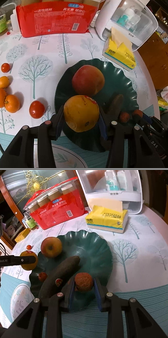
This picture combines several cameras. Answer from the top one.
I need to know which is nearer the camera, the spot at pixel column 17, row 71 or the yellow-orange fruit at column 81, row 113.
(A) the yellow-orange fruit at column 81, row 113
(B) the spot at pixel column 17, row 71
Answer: A
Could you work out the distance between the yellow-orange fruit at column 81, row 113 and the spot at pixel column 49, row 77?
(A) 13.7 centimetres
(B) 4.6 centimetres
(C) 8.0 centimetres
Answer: A
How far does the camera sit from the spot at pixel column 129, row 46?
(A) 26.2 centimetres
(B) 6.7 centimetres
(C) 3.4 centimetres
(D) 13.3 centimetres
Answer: A
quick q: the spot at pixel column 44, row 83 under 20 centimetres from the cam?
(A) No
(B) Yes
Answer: B
